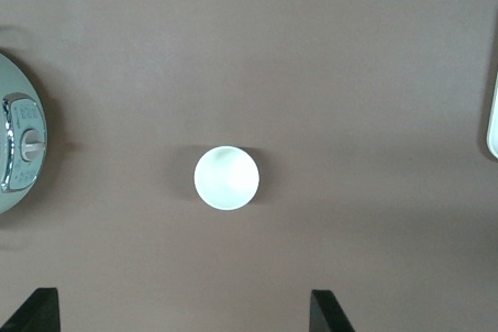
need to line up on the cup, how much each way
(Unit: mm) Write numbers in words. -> right twenty-seven millimetres / up one millimetre
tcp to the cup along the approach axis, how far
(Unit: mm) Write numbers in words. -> three hundred forty-eight millimetres
